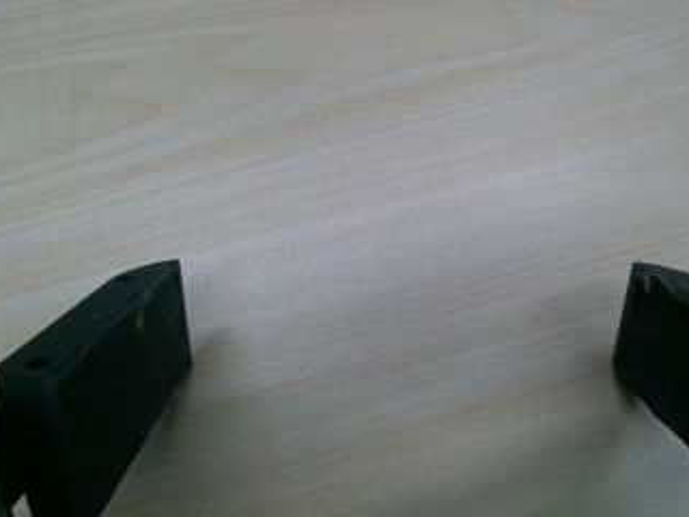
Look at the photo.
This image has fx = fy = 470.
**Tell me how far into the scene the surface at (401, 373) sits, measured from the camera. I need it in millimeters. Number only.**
100

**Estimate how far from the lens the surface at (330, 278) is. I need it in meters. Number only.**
0.110

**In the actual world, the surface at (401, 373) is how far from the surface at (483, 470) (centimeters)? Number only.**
2.5

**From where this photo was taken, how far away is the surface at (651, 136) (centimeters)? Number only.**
12.5

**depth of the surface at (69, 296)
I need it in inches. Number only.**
4.4

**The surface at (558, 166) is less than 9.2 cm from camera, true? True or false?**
false

